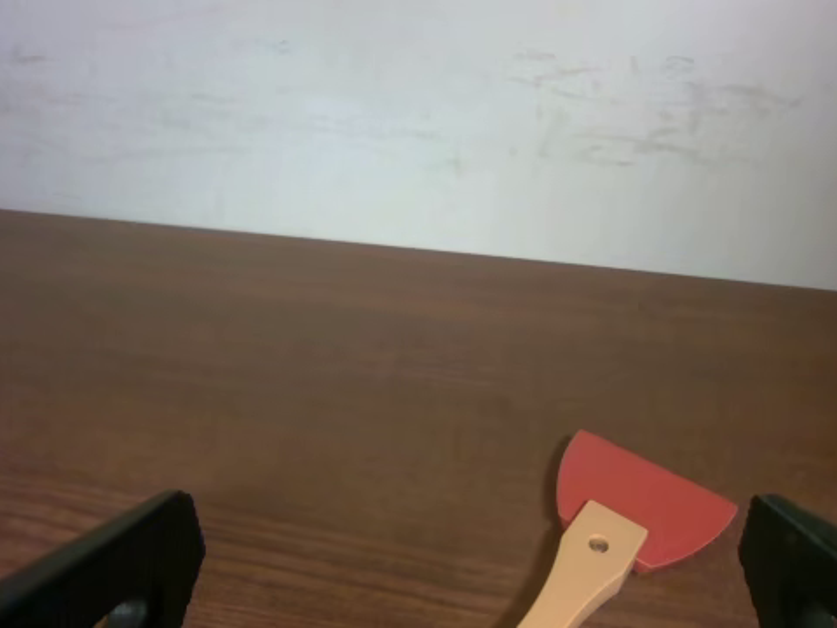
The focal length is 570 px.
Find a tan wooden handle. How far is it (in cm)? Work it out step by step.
Pixel: (604, 538)
Endpoints: (554, 563), (615, 593)
Apparent span = √((615 − 554)² + (593 − 563)²) = 68 px
True span ≈ 3.1 cm
Distance from the camera = focal length × true span ÷ apparent span = 570 × 3.1 ÷ 68 = 26.0 cm
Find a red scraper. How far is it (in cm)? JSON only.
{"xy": [642, 517], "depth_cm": 30.2}
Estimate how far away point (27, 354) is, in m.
0.42
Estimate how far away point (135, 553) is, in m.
0.08
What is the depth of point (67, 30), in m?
0.57
